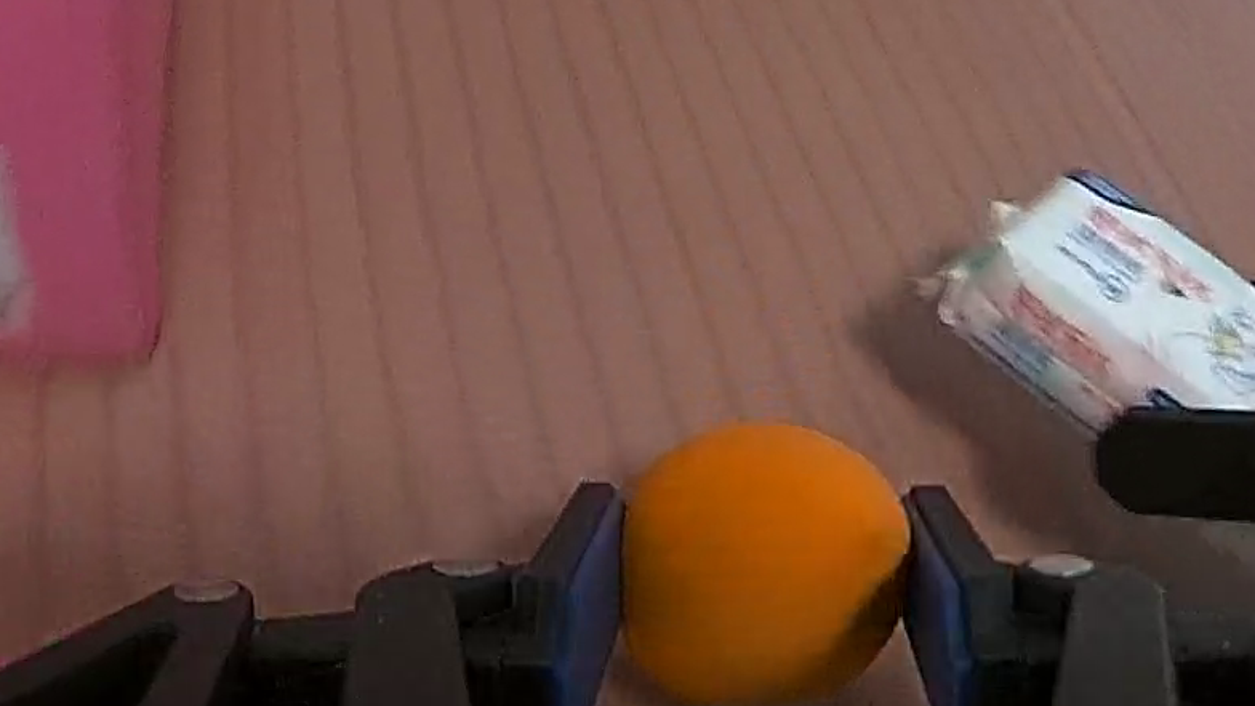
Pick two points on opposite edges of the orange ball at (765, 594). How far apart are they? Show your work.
Actual size ≈ 3.5 cm
Edges: (765, 425), (765, 705)
Size in pixels = 705 - 425 = 280 px
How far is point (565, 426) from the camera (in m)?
0.20
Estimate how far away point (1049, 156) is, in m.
0.30
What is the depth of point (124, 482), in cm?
16.8
